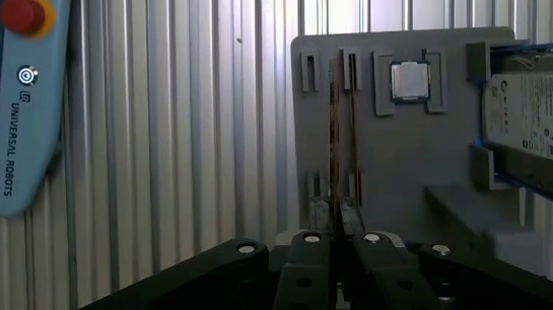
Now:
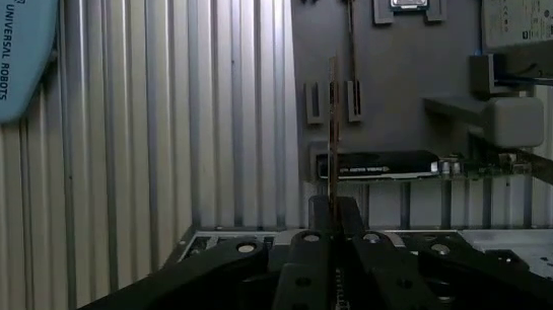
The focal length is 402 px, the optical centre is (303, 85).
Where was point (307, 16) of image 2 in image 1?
[309, 107]
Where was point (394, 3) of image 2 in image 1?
[395, 95]
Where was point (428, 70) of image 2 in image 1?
[429, 157]
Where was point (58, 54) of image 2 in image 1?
[62, 140]
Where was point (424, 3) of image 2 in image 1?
[425, 95]
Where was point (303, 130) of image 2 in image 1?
[305, 215]
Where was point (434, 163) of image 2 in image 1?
hidden
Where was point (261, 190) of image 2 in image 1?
hidden
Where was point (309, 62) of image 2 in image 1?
[311, 150]
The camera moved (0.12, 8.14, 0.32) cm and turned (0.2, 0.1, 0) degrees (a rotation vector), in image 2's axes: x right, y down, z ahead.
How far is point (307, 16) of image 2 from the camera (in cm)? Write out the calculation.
Match in image 1: (309, 107)
Lens distortion: small
Without the rotation = (309, 107) rotated by (-0.2, -0.1, 0) degrees = (308, 108)
Parallax in y = 108 - 16 = 92 px
Pixels from centre = 108 - 85 = 23 px
Depth = (focal length · move down - pixels from centre · move ahead) / parallax = (402 · 8.14 - 23 · 0.32) / 92 = (3272.28 - 7.36) / 92 = 3264.92 / 92 = 35.5 cm
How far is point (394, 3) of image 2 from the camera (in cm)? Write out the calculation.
Match in image 1: (395, 95)
Lens distortion: small
Without the rotation = (395, 95) rotated by (-0.2, -0.1, 0) degrees = (394, 96)
Parallax in y = 96 - 3 = 93 px
Pixels from centre = 96 - 85 = 11 px
Depth = (focal length · move down - pixels from centre · move ahead) / parallax = (402 · 8.14 - 11 · 0.32) / 93 = (3272.28 - 3.52) / 93 = 3268.76 / 93 = 35.1 cm
